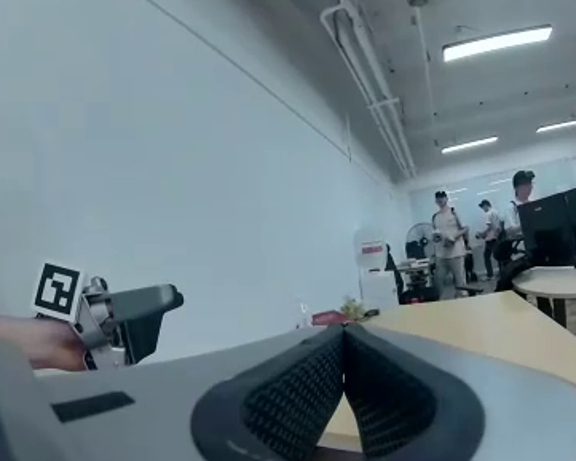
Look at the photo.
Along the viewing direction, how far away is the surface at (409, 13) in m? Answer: 1.90 meters, roughly.
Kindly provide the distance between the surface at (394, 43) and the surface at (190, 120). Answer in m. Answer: Roughly 3.16 meters in a straight line.
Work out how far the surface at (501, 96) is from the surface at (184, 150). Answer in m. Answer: roughly 5.99 meters
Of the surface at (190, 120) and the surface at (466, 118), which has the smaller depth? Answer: Looks like the surface at (190, 120).
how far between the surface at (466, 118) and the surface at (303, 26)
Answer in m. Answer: ~4.86 meters
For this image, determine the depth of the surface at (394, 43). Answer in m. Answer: The surface at (394, 43) sits about 2.47 meters away.
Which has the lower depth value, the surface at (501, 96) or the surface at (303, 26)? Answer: The nearer one is the surface at (303, 26).
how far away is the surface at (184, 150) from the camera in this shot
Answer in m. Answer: Somewhere near 0.87 meters.
